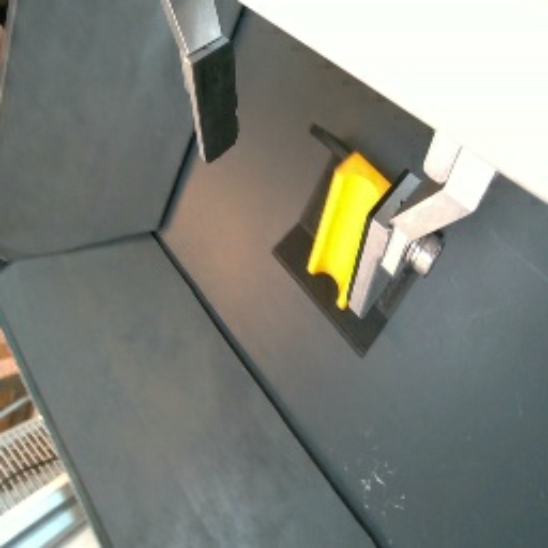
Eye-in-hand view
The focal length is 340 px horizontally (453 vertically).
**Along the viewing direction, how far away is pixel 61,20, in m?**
Approximately 0.363 metres.

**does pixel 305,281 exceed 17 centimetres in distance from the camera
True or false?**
True.

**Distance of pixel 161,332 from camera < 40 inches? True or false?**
True.

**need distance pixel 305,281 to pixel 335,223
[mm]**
Approximately 60 millimetres.

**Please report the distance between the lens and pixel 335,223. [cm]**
Approximately 29.1 centimetres.

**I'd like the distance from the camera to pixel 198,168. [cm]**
Approximately 43.3 centimetres.

